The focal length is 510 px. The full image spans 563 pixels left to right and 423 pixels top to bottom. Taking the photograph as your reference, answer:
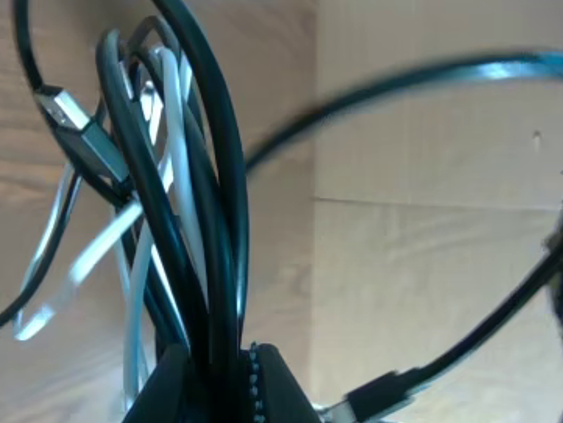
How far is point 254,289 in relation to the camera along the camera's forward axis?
0.762 m

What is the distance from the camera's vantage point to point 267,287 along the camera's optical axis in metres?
0.807

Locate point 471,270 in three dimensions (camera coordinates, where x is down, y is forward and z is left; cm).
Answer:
(10.0, 90.7, -32.0)

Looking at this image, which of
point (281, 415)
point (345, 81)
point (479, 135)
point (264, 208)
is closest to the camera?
point (281, 415)

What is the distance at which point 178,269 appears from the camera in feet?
0.302

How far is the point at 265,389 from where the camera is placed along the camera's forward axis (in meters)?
0.076

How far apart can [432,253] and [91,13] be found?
71.2 cm

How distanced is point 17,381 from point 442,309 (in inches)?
29.35

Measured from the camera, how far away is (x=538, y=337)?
864 millimetres

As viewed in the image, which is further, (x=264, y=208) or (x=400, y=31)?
(x=400, y=31)

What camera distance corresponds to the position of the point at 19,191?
1.156 ft

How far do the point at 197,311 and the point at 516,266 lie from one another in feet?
2.888

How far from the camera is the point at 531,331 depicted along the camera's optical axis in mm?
867

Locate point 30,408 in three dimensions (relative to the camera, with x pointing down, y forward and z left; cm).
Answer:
(15.3, 37.7, 19.5)

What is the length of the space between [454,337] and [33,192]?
785 millimetres

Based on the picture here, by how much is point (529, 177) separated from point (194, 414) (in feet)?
2.872

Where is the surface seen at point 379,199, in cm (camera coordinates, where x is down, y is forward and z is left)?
(-2.3, 94.8, -17.5)

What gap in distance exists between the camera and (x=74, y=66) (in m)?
0.395

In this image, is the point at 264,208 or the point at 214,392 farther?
the point at 264,208

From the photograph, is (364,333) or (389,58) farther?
(364,333)

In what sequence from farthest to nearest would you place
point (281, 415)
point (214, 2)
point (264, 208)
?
point (264, 208) → point (214, 2) → point (281, 415)

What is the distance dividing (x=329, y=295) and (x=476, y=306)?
259 mm

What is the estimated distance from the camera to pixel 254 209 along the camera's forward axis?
745mm
